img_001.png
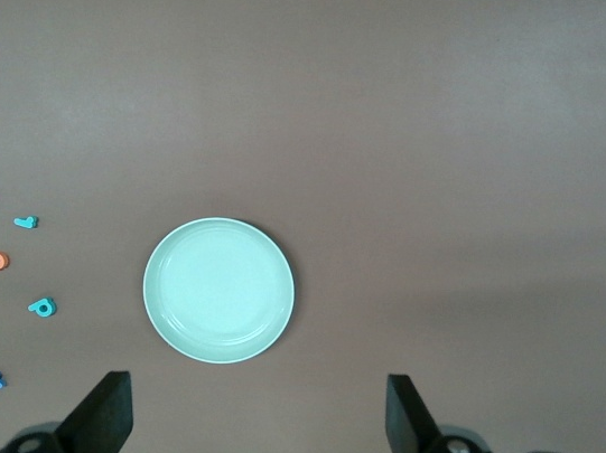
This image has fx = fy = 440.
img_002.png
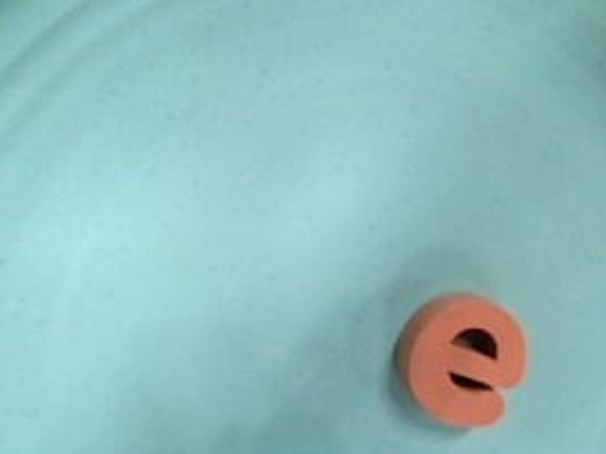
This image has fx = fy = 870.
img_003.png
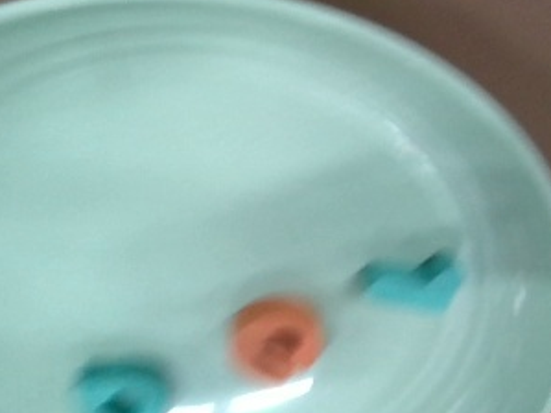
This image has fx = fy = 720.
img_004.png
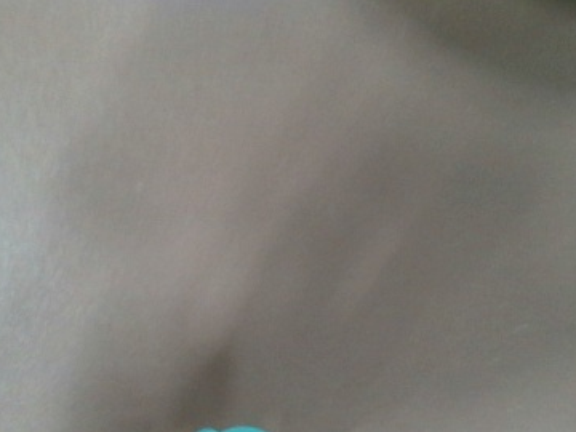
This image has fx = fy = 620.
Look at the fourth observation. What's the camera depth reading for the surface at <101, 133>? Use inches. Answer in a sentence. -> It's roughly 6.4 inches from the lens.
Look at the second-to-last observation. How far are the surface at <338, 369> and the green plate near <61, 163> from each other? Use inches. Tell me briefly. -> Roughly 3.9 inches in a straight line.
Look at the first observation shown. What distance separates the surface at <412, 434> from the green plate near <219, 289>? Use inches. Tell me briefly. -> 19.2 inches
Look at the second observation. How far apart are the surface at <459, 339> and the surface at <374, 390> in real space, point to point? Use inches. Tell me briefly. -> Estimated: 0.8 inches.
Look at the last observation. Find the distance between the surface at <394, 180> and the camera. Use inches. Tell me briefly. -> 7.0 inches or so.
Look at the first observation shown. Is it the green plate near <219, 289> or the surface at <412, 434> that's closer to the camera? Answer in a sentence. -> That would be the surface at <412, 434>.
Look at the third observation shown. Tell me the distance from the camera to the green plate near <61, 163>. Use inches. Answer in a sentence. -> It's about 7.0 inches away.
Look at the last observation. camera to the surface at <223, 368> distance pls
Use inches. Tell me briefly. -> Close to 6.7 inches.
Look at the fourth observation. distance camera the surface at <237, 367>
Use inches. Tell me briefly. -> 6.7 inches, roughly.
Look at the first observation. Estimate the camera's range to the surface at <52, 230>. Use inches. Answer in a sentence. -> It's 22.8 inches away.
